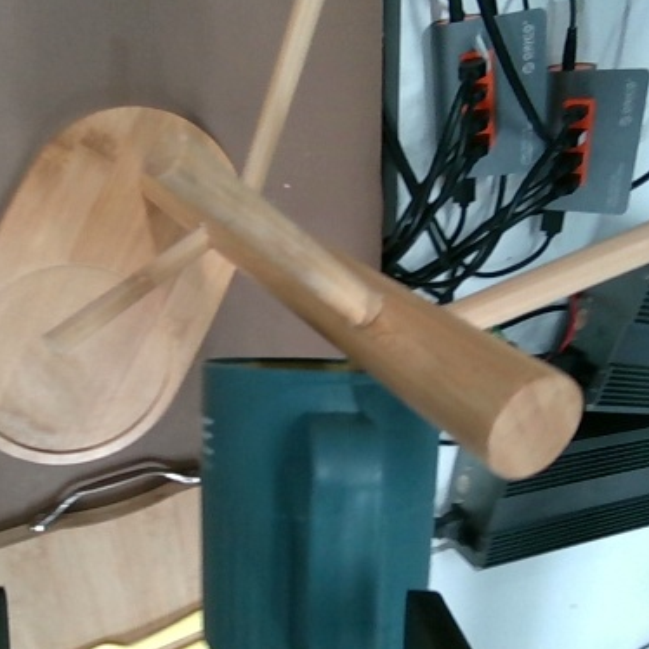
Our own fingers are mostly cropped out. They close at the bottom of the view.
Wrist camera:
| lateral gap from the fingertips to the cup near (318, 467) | right 2.8 cm |
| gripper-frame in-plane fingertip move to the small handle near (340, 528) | right 3.4 cm, up 2.2 cm |
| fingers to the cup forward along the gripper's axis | 0.9 cm |
